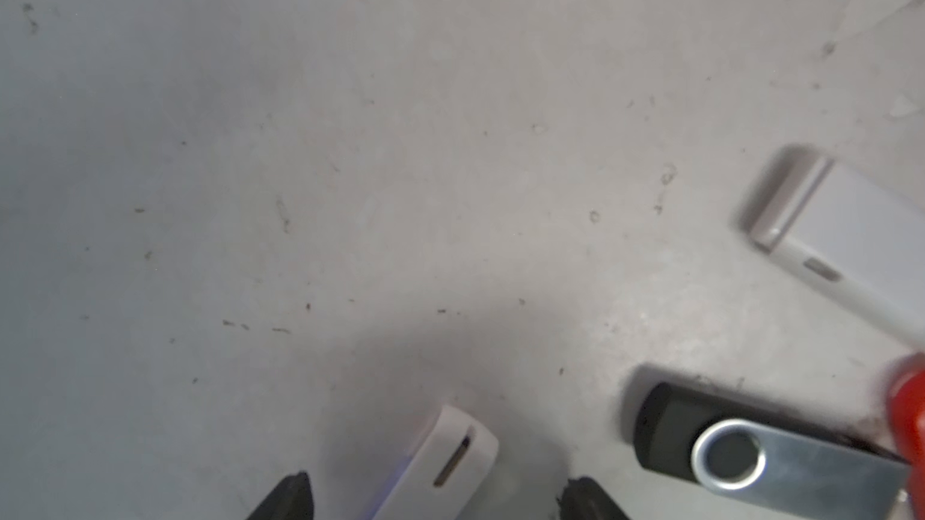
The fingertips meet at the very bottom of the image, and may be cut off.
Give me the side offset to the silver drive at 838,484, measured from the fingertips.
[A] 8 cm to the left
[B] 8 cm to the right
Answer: B
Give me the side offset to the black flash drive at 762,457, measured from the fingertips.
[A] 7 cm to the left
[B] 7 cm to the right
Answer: B
